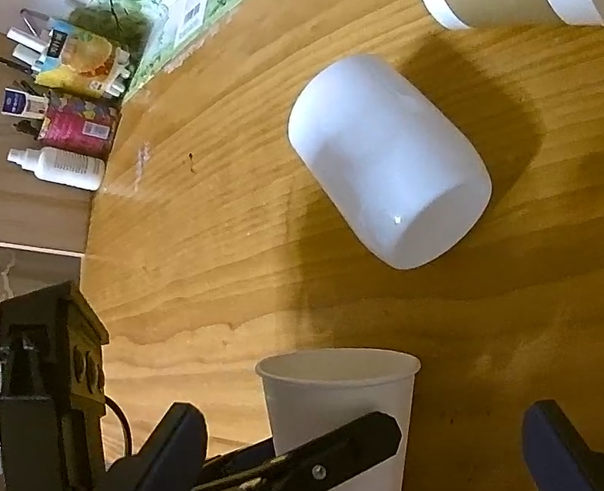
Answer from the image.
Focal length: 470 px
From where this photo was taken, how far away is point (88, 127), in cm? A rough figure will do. Maybe 55cm.
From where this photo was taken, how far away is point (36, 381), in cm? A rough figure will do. Maybe 13cm.
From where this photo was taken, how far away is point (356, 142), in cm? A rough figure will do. Maybe 19cm.
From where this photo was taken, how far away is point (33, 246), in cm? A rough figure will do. Maybe 54cm.
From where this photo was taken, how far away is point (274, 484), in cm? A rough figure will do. Maybe 13cm.
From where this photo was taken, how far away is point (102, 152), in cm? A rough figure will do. Maybe 58cm.
